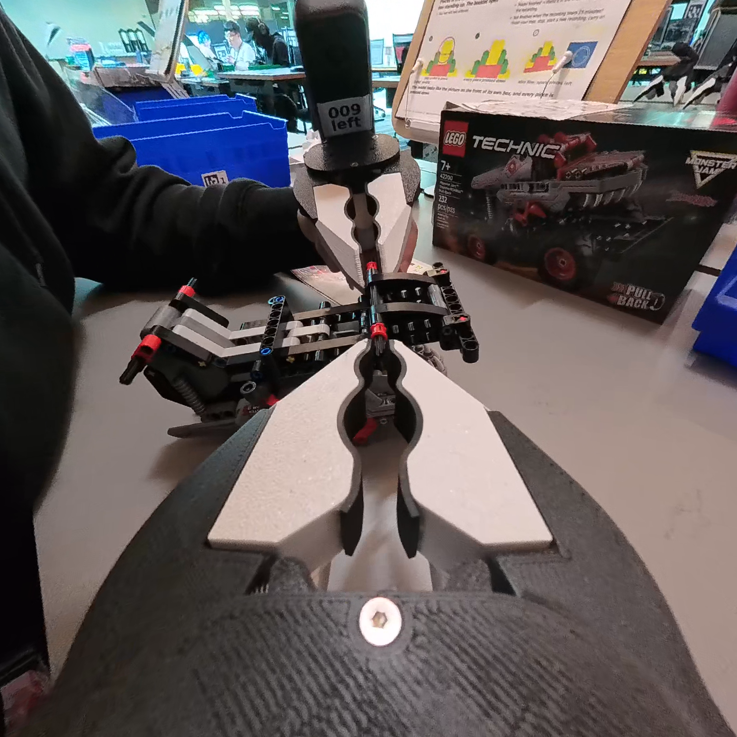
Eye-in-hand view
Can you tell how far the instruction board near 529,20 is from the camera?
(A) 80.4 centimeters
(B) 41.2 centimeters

B

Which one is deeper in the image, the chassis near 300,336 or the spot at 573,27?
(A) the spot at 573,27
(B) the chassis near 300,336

A

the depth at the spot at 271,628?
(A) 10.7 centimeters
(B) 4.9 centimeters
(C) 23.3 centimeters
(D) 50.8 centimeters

B

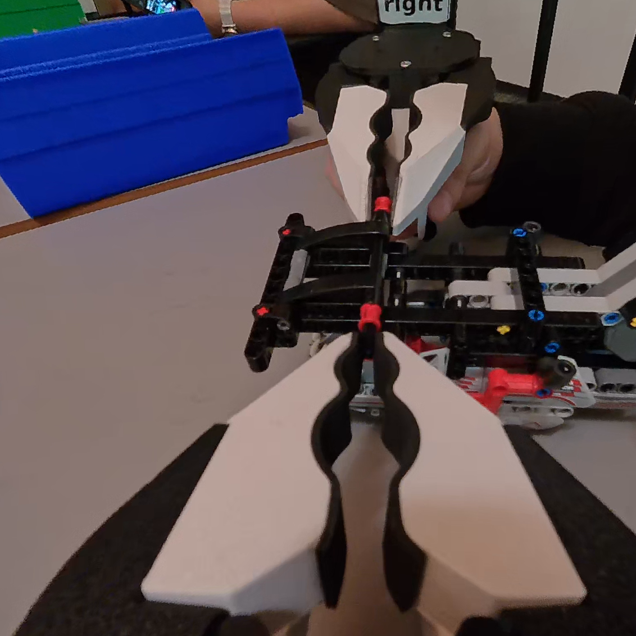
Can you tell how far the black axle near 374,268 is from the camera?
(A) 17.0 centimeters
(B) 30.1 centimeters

A

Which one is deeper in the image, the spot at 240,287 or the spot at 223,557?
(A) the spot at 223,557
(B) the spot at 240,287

B

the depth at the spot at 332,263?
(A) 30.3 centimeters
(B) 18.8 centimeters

B

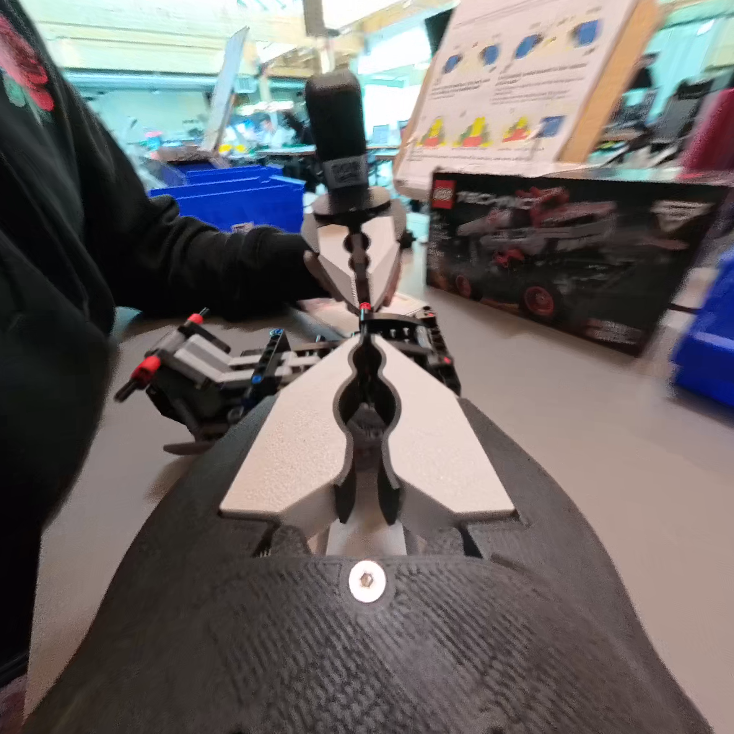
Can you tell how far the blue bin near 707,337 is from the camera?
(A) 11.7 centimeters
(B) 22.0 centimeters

B

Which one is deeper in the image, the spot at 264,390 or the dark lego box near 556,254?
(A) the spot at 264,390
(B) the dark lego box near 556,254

B

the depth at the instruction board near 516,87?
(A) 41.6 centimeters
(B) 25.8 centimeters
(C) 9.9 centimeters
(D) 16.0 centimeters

A

